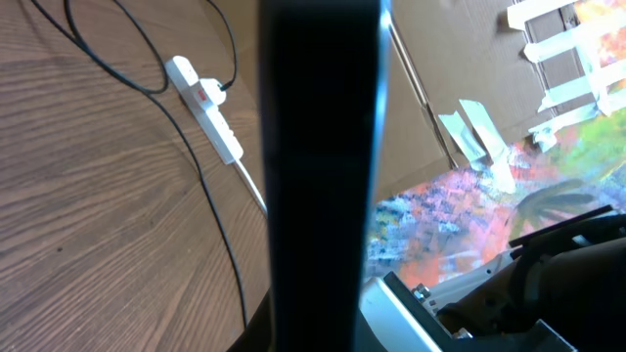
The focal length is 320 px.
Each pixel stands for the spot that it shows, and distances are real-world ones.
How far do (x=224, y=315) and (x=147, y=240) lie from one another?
0.140 meters

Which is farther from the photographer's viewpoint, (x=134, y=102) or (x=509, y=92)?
(x=509, y=92)

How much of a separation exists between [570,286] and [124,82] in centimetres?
49.9

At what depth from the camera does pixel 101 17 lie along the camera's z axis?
0.443 meters

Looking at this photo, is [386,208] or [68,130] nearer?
[68,130]

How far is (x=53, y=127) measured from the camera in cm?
29.8

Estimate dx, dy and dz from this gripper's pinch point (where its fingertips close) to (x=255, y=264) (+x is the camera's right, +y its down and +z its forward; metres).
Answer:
(-0.096, 0.112, 0.433)

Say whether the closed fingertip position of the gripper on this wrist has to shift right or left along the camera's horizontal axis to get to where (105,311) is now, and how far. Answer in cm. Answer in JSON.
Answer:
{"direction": "left", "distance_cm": 17.5}

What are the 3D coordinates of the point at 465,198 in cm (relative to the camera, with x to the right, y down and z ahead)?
(48.5, 6.8, 101.6)

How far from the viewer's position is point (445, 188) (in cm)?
100.8

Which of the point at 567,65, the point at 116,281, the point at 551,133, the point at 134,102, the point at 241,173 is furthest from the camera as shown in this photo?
the point at 551,133

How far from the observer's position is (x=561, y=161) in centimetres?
96.5

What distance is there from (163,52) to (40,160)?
358mm

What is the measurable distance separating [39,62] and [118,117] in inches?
3.52

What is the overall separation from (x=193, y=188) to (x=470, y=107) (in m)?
0.818

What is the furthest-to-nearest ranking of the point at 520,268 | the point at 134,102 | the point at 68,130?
the point at 134,102
the point at 68,130
the point at 520,268

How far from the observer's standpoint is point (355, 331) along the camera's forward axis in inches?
2.37

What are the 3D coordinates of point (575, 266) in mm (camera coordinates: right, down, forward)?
(121, 42, 146)

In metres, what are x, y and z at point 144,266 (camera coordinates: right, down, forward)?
(-0.174, 0.092, 0.323)

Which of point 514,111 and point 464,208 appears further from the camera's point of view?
point 464,208

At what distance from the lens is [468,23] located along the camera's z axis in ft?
2.825

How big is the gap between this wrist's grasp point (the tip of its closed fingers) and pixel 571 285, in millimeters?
129

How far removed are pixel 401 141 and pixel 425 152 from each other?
0.084 meters

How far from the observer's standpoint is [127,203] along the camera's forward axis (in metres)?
0.339

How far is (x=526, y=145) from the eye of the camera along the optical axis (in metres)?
0.953

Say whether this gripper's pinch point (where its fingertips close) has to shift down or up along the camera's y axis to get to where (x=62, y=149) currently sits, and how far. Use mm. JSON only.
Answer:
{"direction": "up", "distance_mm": 60}

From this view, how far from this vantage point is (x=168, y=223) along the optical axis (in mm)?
384
